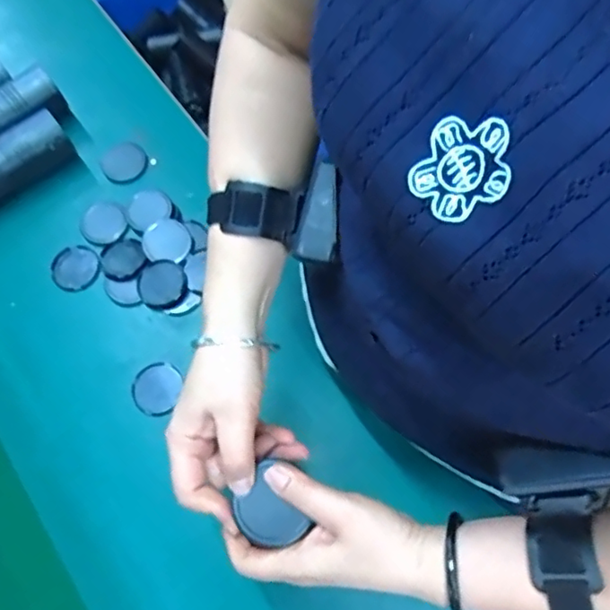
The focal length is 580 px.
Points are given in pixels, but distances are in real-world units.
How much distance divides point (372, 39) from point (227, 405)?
0.771 ft

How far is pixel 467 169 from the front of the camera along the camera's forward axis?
0.204m

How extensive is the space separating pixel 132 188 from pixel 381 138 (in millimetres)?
487

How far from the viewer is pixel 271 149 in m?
0.378

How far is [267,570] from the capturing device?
362 mm

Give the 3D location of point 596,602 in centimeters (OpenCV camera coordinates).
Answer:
(15.2, 15.5, 30.1)

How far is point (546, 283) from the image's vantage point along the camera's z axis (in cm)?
18.5

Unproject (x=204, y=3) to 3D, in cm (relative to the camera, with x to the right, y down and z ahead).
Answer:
(-24.2, -73.0, 140.0)

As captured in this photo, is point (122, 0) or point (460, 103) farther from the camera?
point (122, 0)

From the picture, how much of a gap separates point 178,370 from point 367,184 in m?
0.390

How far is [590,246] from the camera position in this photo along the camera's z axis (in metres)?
0.175

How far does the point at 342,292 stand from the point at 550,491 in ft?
0.569

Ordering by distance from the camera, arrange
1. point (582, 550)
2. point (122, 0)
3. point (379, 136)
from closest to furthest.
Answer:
1. point (379, 136)
2. point (582, 550)
3. point (122, 0)

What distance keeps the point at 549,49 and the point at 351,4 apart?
0.076 m

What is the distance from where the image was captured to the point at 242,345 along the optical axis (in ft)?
1.235

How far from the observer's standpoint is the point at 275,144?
0.378m

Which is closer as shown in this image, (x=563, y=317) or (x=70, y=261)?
(x=563, y=317)

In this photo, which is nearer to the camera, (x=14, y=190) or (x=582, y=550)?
(x=582, y=550)

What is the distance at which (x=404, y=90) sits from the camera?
209mm

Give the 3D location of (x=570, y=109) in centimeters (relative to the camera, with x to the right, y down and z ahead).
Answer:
(8.3, -6.1, 18.0)

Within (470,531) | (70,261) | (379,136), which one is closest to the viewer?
(379,136)

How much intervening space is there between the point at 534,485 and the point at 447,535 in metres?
0.060

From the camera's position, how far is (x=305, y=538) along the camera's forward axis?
1.182 ft
